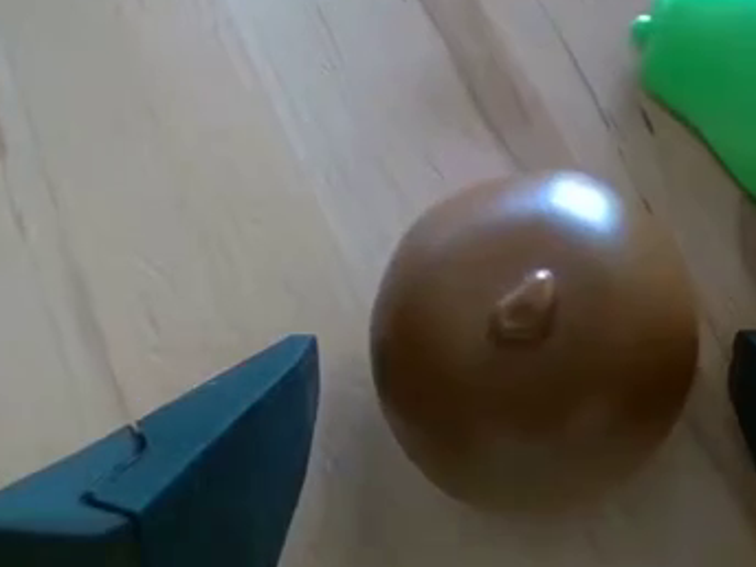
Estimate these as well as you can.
Q1. Can the hand, opened 9 cm, get around the brown round fruit? (Y/N)
A1. Y.

